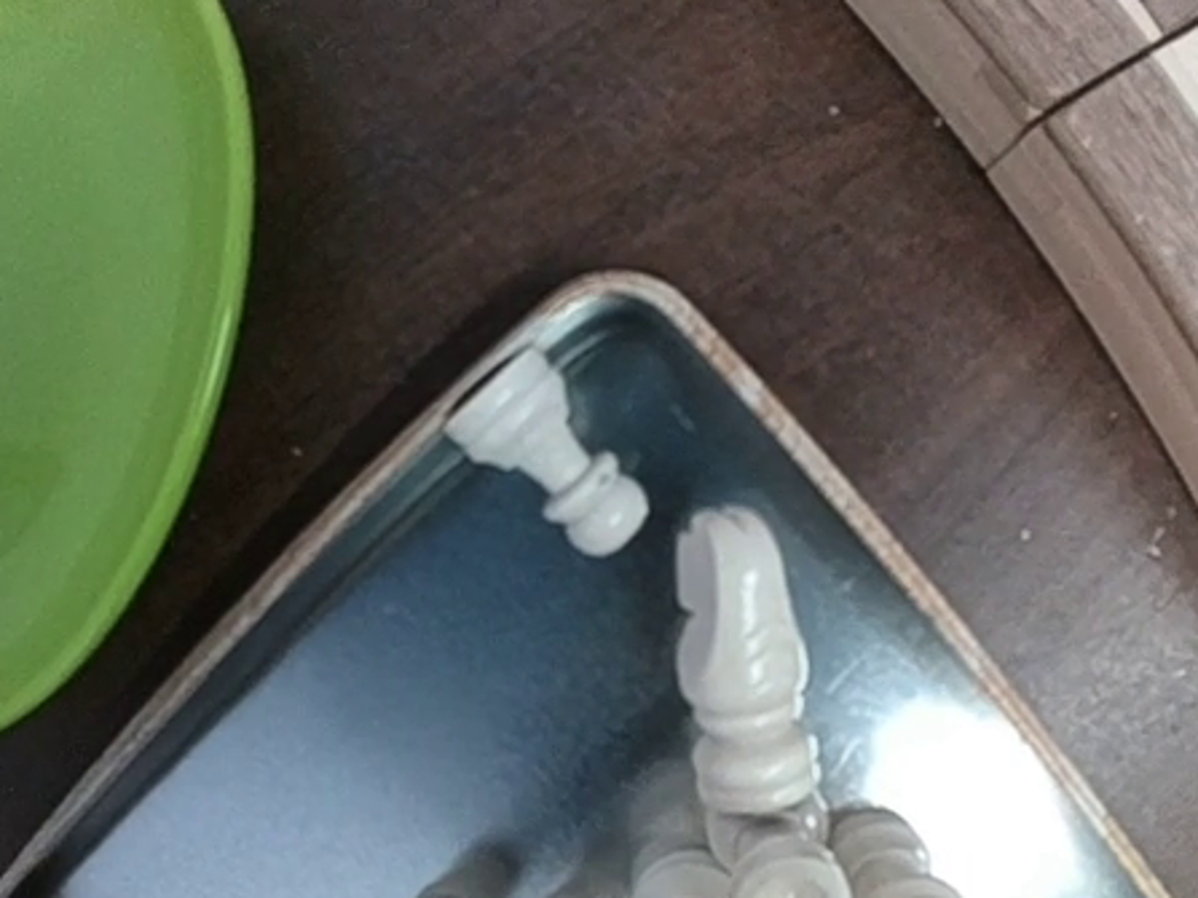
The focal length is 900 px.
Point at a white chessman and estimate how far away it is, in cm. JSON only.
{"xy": [513, 424], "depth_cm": 10.8}
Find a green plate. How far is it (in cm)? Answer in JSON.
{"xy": [22, 135], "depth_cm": 11.4}
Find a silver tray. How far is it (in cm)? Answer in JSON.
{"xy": [440, 684], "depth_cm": 12.7}
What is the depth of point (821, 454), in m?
0.12
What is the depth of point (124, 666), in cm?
12.8
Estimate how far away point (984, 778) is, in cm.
12.9
